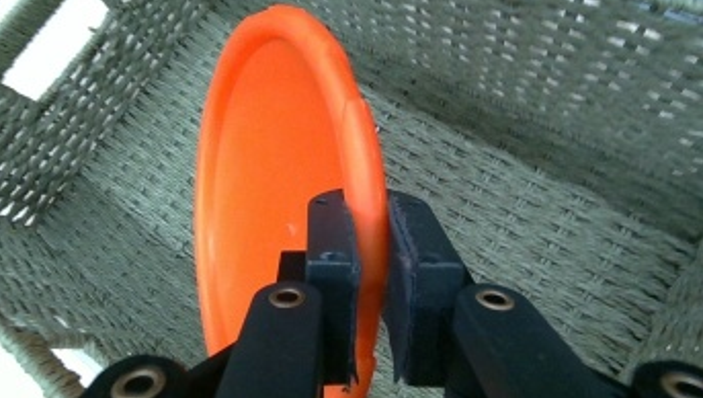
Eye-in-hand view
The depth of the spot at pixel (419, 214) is 0.09 m.
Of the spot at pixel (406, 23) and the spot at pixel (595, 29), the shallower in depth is the spot at pixel (595, 29).
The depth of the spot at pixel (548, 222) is 0.26 m.
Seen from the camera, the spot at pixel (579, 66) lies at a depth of 0.22 m.
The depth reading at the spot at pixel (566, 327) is 0.25 m.
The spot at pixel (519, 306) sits 0.07 m from the camera.
